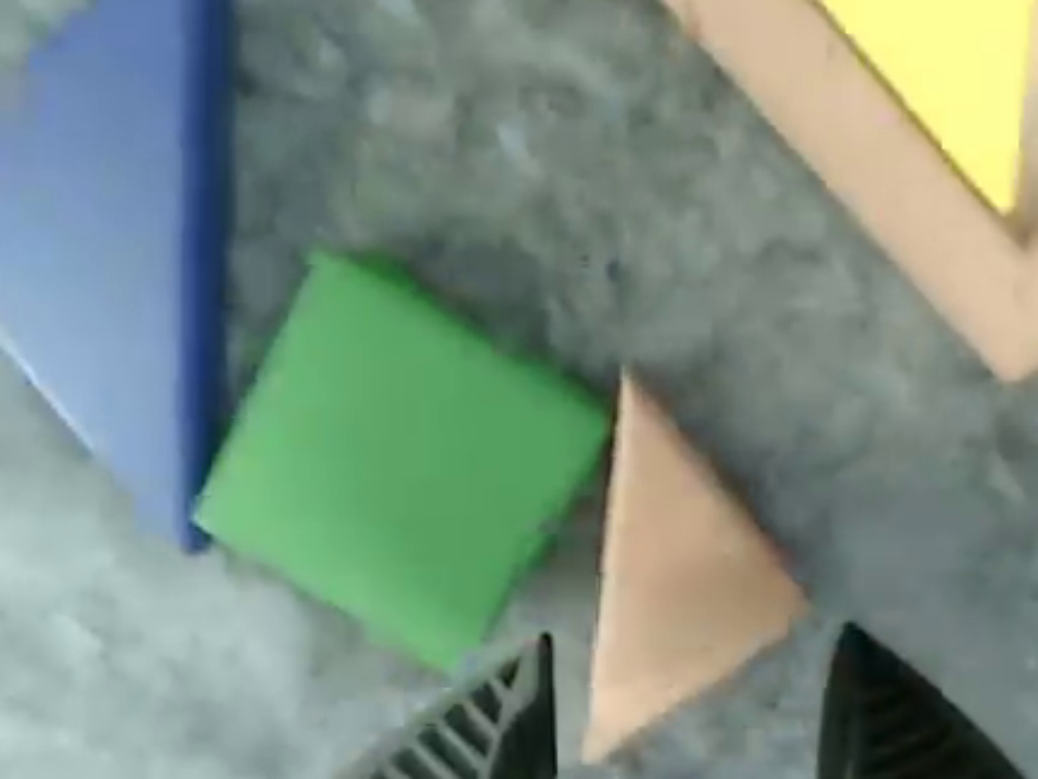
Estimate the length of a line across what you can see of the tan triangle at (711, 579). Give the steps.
Physical size ≈ 2.3 cm
Edge pixels: (602, 568), (800, 588)
Size in pixels = sqrt((800 - 602)^2 + (588 - 568)^2) = 199 px
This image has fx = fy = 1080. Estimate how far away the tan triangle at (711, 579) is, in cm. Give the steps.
Depth = focal length * physical size / size in pixels = 1080 * 2.3 / 199 = 12.5 cm
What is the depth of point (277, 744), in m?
0.144
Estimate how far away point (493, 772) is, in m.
0.102
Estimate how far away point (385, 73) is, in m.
0.115
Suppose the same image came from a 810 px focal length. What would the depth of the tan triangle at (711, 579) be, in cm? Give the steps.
Depth = focal length * physical size / size in pixels = 810 * 2.3 / 199 = 9.4 cm
